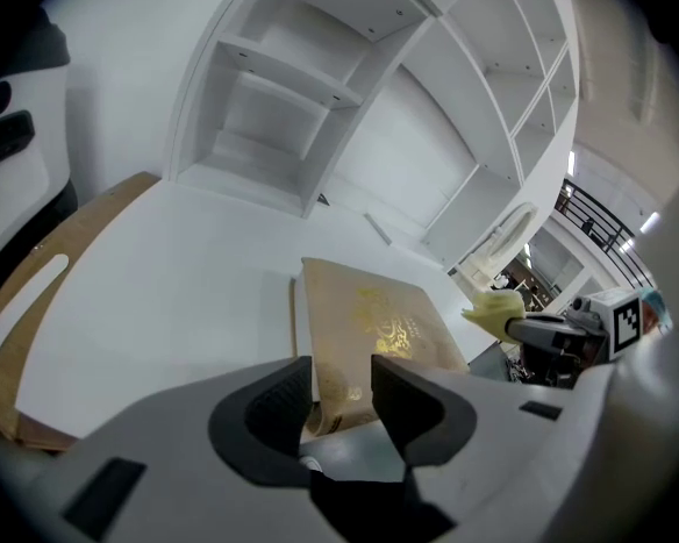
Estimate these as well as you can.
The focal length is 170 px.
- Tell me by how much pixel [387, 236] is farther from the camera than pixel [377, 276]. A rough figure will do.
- approximately 34 centimetres
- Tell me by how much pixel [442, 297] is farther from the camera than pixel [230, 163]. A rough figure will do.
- approximately 13 centimetres
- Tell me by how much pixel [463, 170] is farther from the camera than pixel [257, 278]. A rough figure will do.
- approximately 47 centimetres
